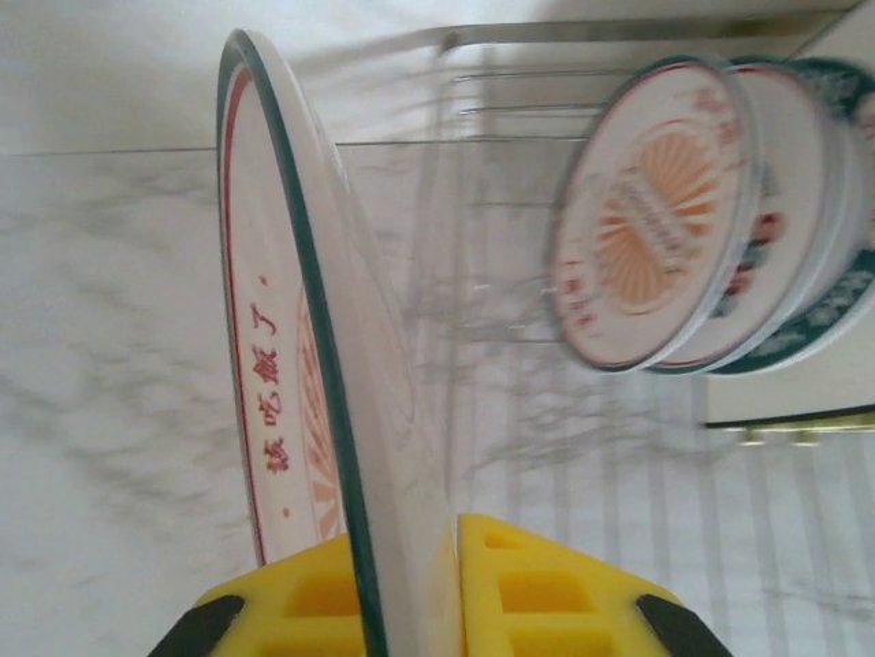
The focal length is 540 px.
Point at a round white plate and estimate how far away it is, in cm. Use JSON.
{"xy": [795, 229], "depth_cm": 25.3}
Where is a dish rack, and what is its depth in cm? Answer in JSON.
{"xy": [603, 464], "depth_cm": 36.6}
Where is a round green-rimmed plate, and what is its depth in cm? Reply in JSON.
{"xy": [842, 85], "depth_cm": 27.0}
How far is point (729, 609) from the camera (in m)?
0.33
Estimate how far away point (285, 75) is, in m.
0.08
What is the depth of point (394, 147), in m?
0.46
